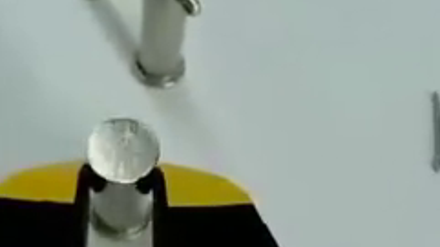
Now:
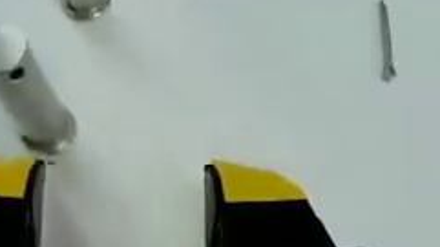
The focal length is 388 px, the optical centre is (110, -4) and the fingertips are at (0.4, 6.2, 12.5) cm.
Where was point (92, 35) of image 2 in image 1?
[164, 105]
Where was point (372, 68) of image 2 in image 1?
[422, 158]
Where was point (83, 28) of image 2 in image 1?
[154, 95]
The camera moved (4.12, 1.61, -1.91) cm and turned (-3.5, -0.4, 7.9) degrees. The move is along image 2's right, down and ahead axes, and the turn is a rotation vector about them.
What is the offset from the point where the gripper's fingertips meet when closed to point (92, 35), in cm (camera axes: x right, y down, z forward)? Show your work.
In image 1: (164, 105)
Lens distortion: small
With the camera's turn undone = (164, 105) rotated by (3.5, 0.4, -7.9) degrees = (179, 72)
Shift in x = 179 - 92 = 87 px
Pixels from centre = 179 - 110 = 69 px
Depth = (focal length · move right - pixels from centre · move ahead) / shift = (388 · 4.12 - 69 · (-1.91)) / 87 = (1598.56 - (-131.79)) / 87 = 1730.35 / 87 = 19.9 cm
Right of the camera = (x - centre x) · depth / focal length = (92 - 110) · 19.9 / 388 = -0.9 cm
Down from the camera = (y - centre y) · depth / focal length = (35 - (-4)) · 19.9 / 388 = 2.0 cm
Offset = (right, down, depth) - fingertips = (-0.9, 2.0, 19.9) - (0.4, 6.2, 12.5) = (-1.3, -4.2, 7.4) cm
Is that point where the fingertips would close? no
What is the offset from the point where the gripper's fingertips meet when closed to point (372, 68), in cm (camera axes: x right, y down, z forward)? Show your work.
In image 1: (422, 158)
Lens distortion: too large to triangulate
Estimated depth ≈ 15.9 cm
Right of the camera ≈ 13.1 cm
Down from the camera ≈ 3.6 cm
Offset = (right, down, depth) - fingertips = (13.1, 3.6, 15.9) - (0.4, 6.2, 12.5) = (12.7, -2.6, 3.4) cm
Is that point where the fingertips would close? no
